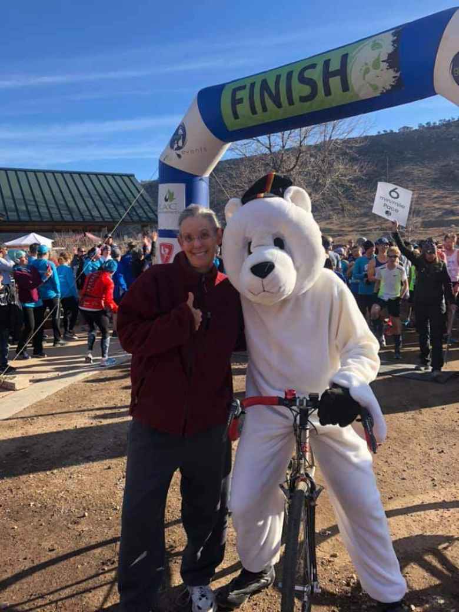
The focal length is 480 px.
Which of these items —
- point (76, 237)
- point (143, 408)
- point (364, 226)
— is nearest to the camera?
point (143, 408)

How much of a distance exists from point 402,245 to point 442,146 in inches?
2703

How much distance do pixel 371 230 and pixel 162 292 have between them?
46.4 meters

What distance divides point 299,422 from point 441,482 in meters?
2.31

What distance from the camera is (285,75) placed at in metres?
4.14

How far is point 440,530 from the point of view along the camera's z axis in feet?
10.3

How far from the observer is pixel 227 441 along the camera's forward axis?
8.05ft

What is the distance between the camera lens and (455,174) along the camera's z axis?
5847 centimetres

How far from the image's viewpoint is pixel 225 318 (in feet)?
7.47

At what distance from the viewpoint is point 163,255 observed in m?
5.33

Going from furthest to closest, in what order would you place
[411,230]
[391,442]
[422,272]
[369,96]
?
[411,230], [422,272], [391,442], [369,96]

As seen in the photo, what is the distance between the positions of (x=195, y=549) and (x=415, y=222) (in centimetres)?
3698

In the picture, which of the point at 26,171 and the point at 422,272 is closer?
the point at 422,272

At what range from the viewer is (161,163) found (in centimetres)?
539

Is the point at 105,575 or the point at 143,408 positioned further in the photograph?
the point at 105,575

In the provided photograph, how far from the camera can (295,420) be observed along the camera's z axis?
2154 millimetres

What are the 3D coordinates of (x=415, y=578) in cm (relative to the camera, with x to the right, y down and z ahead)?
(104, 153, 267)

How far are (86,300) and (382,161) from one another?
206 feet

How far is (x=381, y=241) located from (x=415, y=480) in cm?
555

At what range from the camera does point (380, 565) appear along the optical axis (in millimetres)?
2230

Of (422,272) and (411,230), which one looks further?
(411,230)

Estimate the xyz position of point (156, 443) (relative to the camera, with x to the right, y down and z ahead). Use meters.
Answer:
(-0.33, 0.63, 2.18)

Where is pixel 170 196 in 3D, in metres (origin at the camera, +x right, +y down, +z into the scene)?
(-0.66, -1.23, 5.33)
